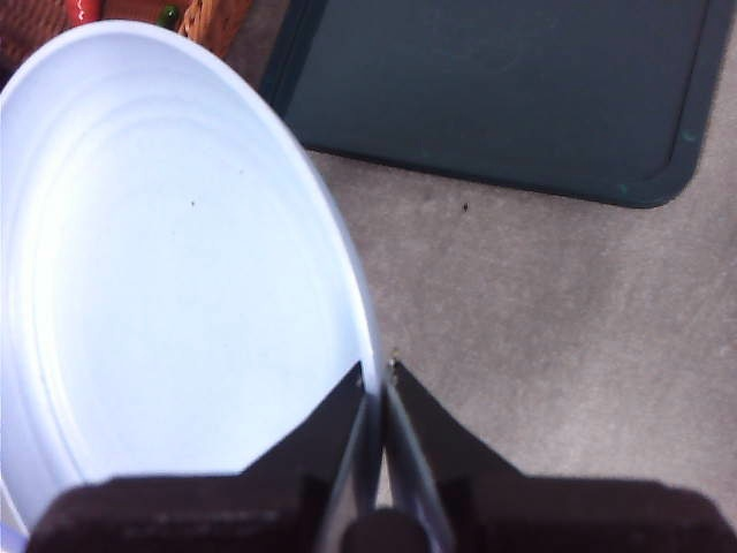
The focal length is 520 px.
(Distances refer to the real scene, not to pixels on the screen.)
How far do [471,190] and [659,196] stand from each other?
9.6cm

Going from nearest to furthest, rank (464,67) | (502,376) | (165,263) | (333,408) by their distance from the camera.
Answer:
(333,408) → (165,263) → (502,376) → (464,67)

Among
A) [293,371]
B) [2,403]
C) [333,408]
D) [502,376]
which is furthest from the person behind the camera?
[502,376]

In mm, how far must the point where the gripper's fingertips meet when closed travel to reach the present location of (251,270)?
55

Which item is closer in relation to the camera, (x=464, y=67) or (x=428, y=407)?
(x=428, y=407)

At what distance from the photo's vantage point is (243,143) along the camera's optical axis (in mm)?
150

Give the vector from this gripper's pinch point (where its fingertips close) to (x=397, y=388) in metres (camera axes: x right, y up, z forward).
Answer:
(0.005, 0.001, -0.022)

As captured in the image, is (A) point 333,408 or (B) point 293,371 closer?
(A) point 333,408

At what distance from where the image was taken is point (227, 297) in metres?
0.169

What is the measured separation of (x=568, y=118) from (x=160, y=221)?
0.735 feet

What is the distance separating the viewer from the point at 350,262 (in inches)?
4.54

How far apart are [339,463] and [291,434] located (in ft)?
0.041

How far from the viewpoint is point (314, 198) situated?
118 millimetres

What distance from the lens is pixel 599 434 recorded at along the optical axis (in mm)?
256

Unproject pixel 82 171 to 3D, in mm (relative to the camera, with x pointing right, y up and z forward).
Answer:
(-105, 37, 185)

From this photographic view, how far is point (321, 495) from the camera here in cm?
7.1

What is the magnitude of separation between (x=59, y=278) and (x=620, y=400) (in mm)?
256

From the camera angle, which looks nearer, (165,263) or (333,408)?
(333,408)

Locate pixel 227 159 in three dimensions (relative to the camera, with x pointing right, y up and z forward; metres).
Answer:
(-0.045, 0.034, 0.155)

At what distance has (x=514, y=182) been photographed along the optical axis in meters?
0.290

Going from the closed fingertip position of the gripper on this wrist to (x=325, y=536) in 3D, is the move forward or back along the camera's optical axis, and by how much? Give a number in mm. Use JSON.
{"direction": "back", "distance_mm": 61}

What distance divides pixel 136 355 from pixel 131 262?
0.035 meters

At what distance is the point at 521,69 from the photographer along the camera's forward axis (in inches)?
12.00

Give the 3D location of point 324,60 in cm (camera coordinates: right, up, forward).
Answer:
(-3.6, 14.4, 35.0)

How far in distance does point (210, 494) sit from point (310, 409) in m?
0.102

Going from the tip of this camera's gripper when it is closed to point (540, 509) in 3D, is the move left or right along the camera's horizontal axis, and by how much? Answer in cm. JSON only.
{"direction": "right", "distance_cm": 1.7}

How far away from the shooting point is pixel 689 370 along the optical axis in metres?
0.251
